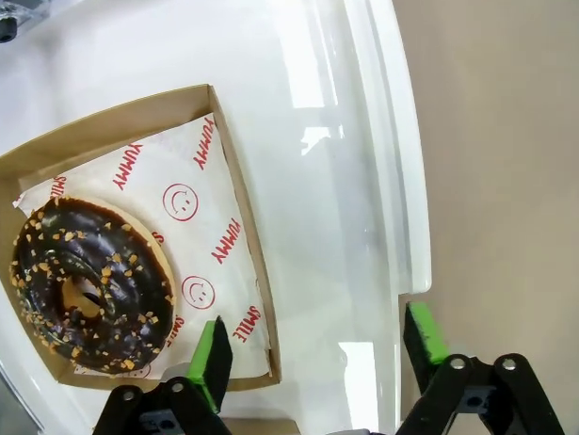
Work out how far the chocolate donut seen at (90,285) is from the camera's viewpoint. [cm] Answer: 14.6 cm
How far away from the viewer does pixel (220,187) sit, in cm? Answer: 15.1 cm
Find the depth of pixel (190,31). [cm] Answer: 12.9 cm
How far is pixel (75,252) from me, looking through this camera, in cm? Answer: 12.9 cm
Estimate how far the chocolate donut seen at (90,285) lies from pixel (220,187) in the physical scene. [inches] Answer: 3.2 in
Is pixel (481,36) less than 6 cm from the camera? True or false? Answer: False
